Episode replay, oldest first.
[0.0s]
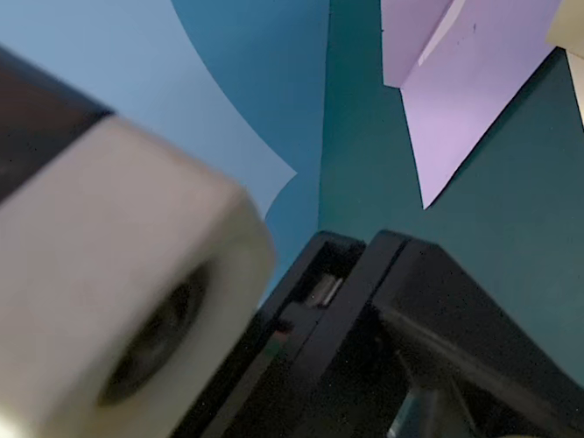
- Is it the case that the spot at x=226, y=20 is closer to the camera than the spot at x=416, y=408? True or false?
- false
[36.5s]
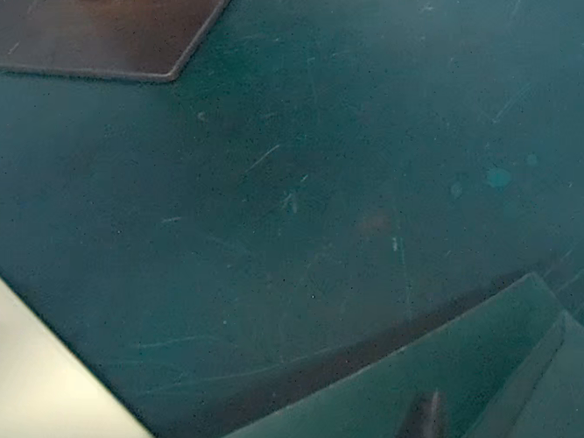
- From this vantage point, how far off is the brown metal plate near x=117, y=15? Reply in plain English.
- The distance from the camera to the brown metal plate near x=117, y=15 comes out to 0.341 metres.
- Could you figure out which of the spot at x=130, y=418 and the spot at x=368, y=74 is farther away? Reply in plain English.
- Between the spot at x=130, y=418 and the spot at x=368, y=74, the greater distance from the camera belongs to the spot at x=368, y=74.
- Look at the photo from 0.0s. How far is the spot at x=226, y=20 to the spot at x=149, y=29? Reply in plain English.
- The straight-line distance between the spot at x=226, y=20 and the spot at x=149, y=29 is 0.076 metres.
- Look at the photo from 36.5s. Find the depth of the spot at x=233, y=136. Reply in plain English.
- The spot at x=233, y=136 appears at a camera distance of 0.268 metres.
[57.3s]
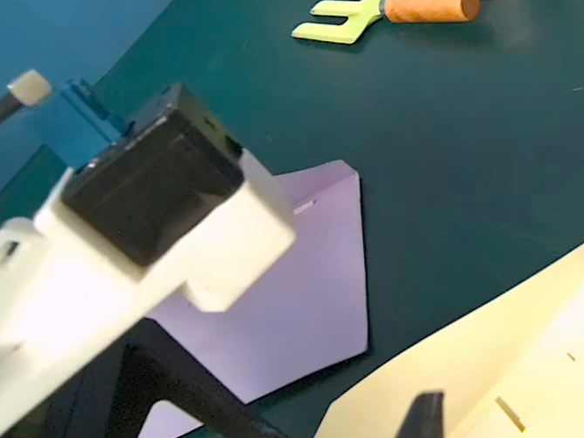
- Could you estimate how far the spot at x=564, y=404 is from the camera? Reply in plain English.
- The photo places the spot at x=564, y=404 at a depth of 0.237 metres.
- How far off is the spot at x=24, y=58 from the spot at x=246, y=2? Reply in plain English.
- The direct distance between the spot at x=246, y=2 and the spot at x=24, y=58 works out to 0.215 metres.
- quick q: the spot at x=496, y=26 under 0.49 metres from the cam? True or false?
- true
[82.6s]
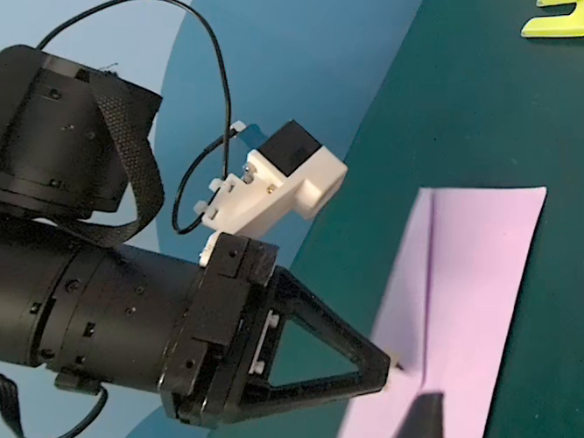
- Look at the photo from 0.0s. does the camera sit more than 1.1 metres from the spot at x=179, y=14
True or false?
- false
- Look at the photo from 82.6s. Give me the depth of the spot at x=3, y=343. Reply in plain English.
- Along the camera's viewing axis, the spot at x=3, y=343 is 0.305 metres out.
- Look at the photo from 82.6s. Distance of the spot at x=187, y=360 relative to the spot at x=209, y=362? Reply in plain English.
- Measured point to point, the spot at x=209, y=362 and the spot at x=187, y=360 are 0.015 metres apart.
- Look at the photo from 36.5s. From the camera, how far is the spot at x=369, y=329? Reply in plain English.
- Relative to the camera, the spot at x=369, y=329 sits at a depth of 0.198 metres.
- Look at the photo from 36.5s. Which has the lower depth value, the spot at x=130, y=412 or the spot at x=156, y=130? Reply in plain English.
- Of the two, the spot at x=130, y=412 and the spot at x=156, y=130, the one nearest the camera is the spot at x=130, y=412.
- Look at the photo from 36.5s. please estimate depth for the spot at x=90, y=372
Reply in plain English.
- The spot at x=90, y=372 sits 0.232 metres from the camera.
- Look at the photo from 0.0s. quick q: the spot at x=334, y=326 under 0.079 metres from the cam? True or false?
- false
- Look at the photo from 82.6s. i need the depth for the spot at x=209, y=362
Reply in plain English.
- From where the picture was taken, the spot at x=209, y=362 is about 0.302 metres away.
